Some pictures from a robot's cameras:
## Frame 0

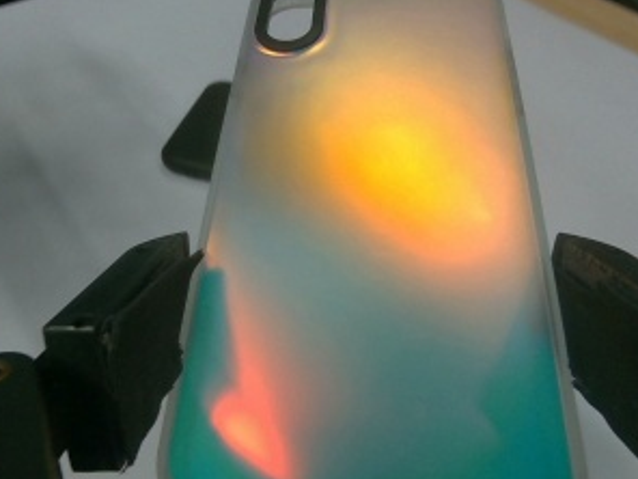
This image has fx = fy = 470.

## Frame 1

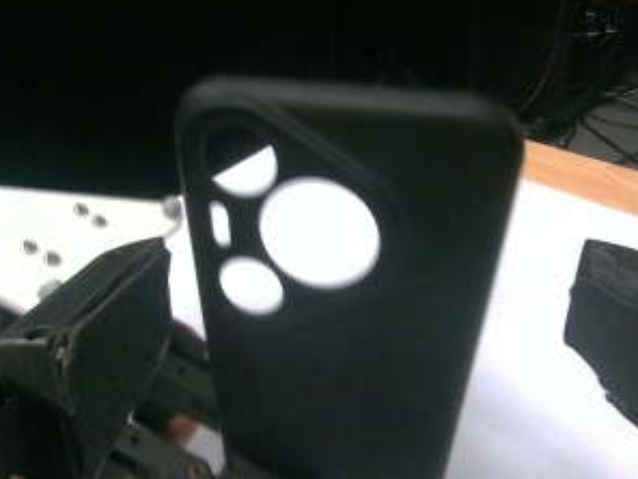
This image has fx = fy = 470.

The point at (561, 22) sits 1270 mm from the camera.
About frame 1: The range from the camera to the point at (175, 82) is 1085 mm.
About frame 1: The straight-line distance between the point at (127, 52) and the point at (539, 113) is 1257 mm.
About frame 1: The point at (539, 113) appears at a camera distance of 1531 mm.
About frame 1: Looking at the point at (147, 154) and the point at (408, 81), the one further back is the point at (408, 81).
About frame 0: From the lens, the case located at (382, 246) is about 85 mm away.
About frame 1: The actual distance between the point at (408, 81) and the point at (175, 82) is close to 784 mm.
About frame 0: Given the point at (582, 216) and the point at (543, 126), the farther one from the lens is the point at (543, 126).
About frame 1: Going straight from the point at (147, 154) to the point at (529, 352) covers 992 mm.
